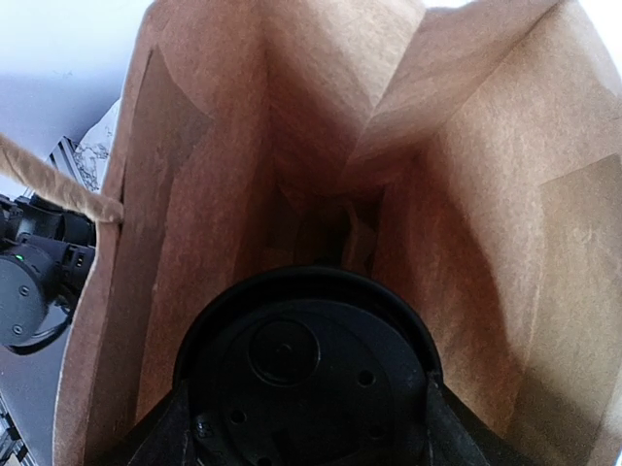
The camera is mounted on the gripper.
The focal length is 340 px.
**Question:** The spot at pixel (175, 314) — depth?
**Answer:** Approx. 4.8 inches.

**Question:** Compute the depth of the spot at pixel (232, 393) in camera coordinates.
**Answer:** Approx. 3.2 inches.

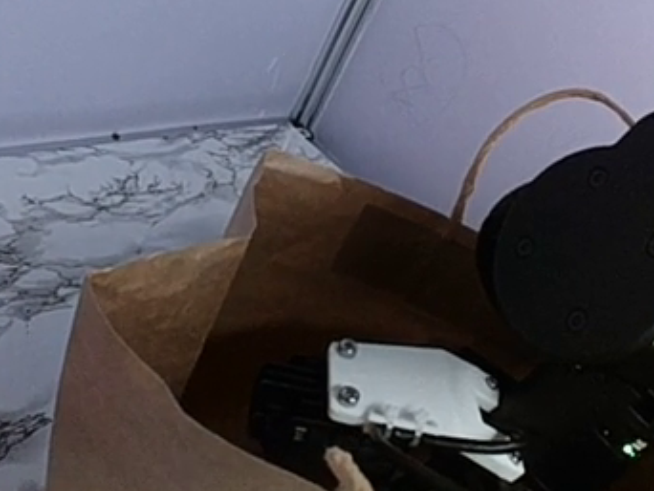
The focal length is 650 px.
**Question:** The spot at pixel (588, 486) — depth?
**Answer:** Approx. 8.3 inches.

**Question:** Compute the depth of the spot at pixel (276, 193) in camera coordinates.
**Answer:** Approx. 10.4 inches.

